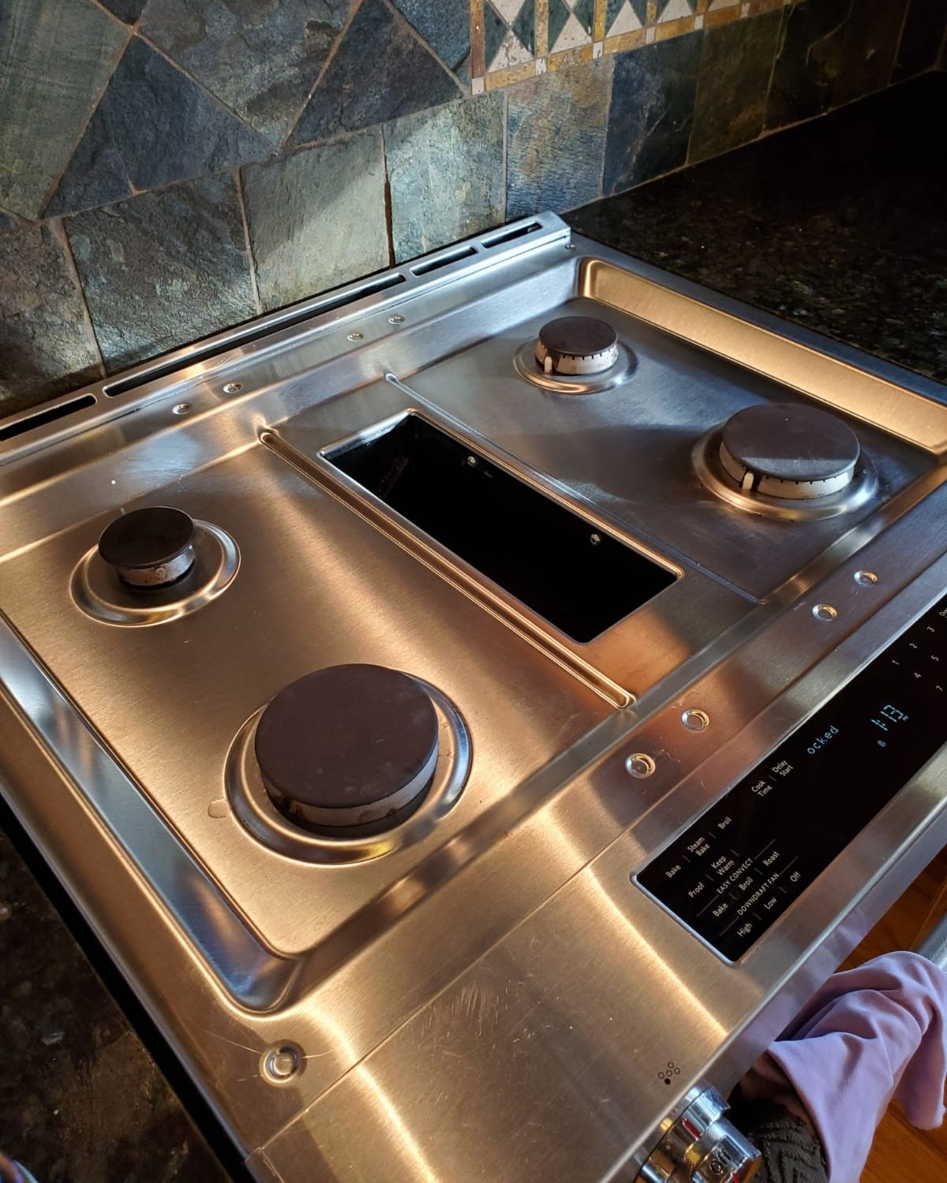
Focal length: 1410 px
Along the viewing direction, how far away is the slate tile near x=151, y=136 (inches)?
Answer:
around 37 inches
Along the viewing direction, how far away is the surface at x=134, y=464 (inches)?
Answer:
around 38 inches
Along the viewing direction, how far away is the gas burner head near x=786, y=461 (inches)?
Answer:
around 38 inches
Along the viewing direction, how far away is the surface at x=814, y=554 (inches)?
Answer:
around 36 inches
Along the viewing direction, how far away is the large black burner cap near x=347, y=745 (inches)?
Answer:
around 30 inches
Along the viewing direction, how far away is the surface at x=559, y=735 (inches)?
Answer:
around 32 inches
